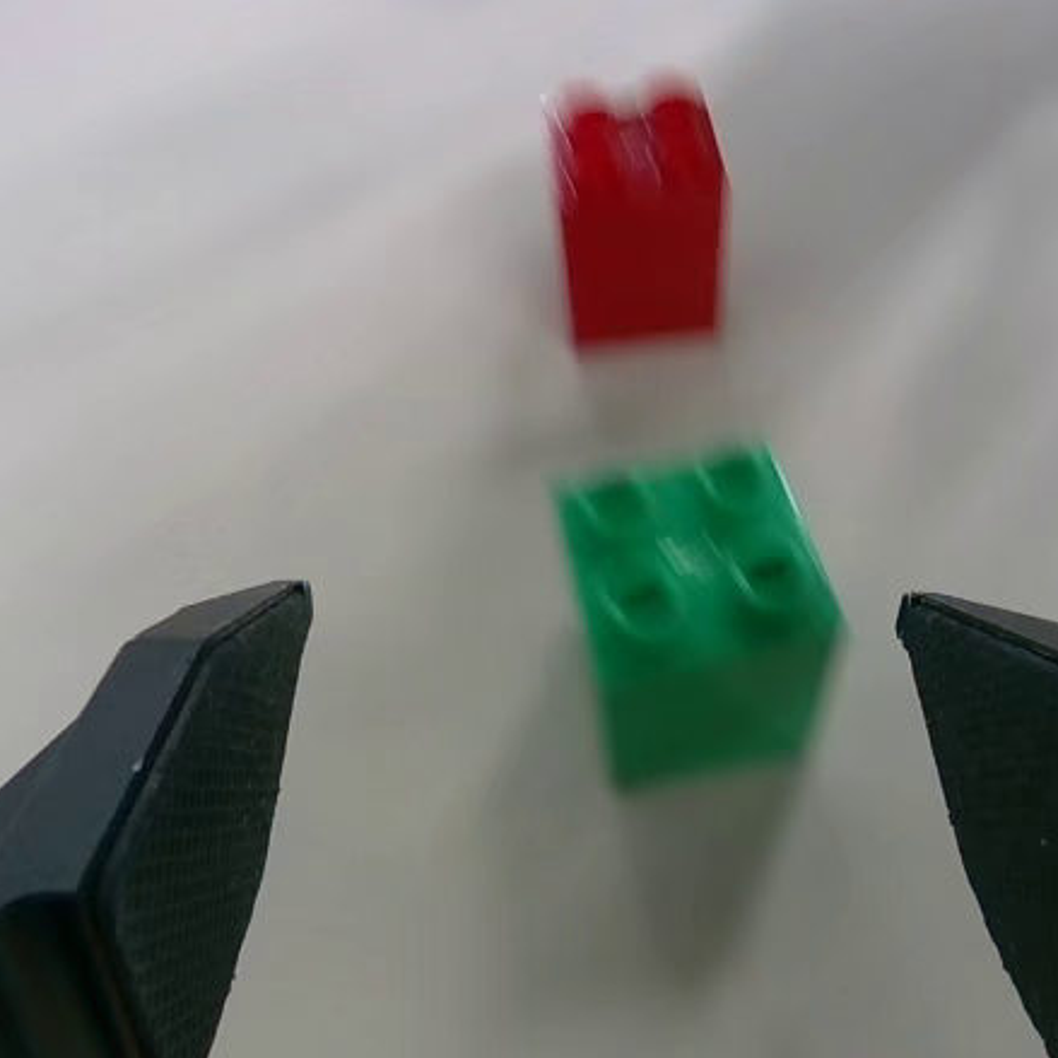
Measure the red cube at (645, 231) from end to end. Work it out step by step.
Physical span ≈ 4.5 cm
Edges: (633, 108), (656, 333)
Apparent span = √((656 − 633)² + (333 − 108)²) = 226 px
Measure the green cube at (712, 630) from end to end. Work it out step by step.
Physical span ≈ 4.4 cm
Edges: (680, 469), (740, 764)
Apparent span = √((740 − 680)² + (764 − 469)²) = 301 px
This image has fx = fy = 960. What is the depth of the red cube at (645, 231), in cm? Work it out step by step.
Depth = focal length × physical span / apparent span = 960 × 4.5 / 226 = 19.1 cm
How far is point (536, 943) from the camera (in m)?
0.130
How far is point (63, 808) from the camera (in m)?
0.060
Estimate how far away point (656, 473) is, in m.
0.131
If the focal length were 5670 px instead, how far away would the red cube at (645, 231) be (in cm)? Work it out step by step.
Depth = focal length × physical span / apparent span = 5670 × 4.5 / 226 = 112.9 cm
